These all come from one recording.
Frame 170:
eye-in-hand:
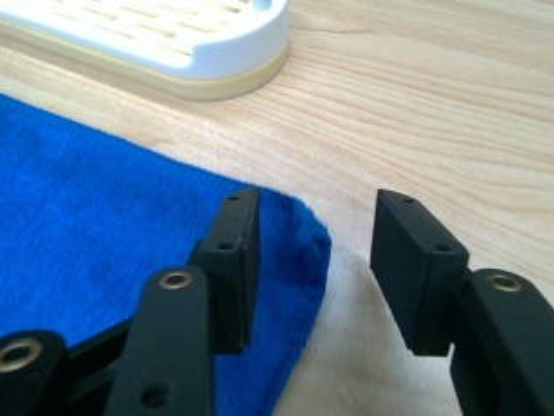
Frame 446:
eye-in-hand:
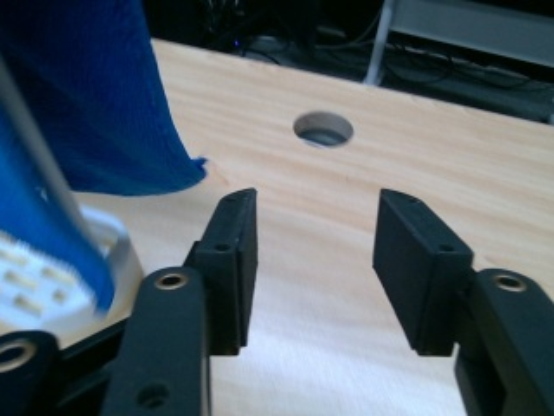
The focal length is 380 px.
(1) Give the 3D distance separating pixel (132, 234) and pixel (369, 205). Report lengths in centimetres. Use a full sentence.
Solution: Pixel (132, 234) and pixel (369, 205) are 15.3 cm apart.
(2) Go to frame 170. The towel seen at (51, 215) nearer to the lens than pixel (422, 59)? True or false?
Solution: true
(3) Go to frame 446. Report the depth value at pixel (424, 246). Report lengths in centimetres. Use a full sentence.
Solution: The z-distance from the camera to pixel (424, 246) is 7.3 cm.
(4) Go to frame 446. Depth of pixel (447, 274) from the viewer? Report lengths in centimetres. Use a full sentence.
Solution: Pixel (447, 274) lies at roughly 7.1 cm from the camera.
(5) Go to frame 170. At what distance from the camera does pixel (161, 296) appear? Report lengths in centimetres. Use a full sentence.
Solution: The photo places pixel (161, 296) at a depth of 6.4 cm.
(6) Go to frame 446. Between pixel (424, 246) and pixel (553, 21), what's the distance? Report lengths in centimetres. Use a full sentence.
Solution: The vector from pixel (424, 246) to pixel (553, 21) has a length of 150.8 cm.
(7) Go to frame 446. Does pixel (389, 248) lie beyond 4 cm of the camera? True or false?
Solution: true
